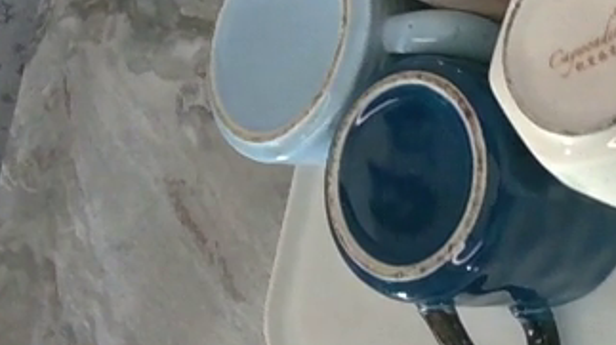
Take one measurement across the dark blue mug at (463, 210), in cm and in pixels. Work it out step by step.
True size ≈ 10.8 cm
Edge pixels: (351, 106), (563, 304)
Size in the image = sqrt((563 - 351)^2 + (304 - 106)^2) = 290 px
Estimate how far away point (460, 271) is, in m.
0.231
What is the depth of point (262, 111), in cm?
30.6
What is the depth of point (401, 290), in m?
0.240
